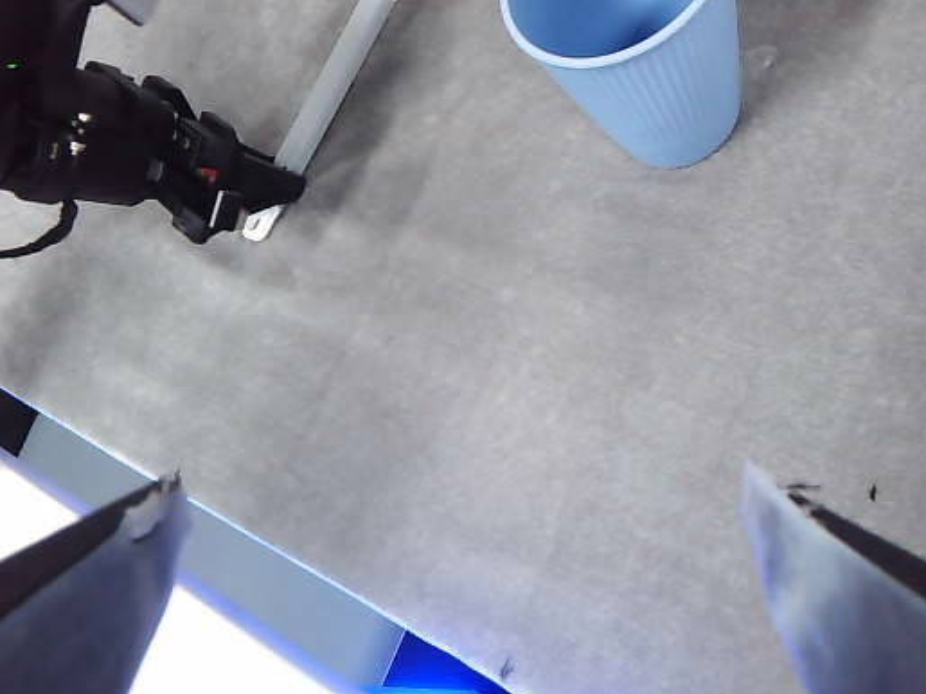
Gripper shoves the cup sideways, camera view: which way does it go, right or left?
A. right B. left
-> A
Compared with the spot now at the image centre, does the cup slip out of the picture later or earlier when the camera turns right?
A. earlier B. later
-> B
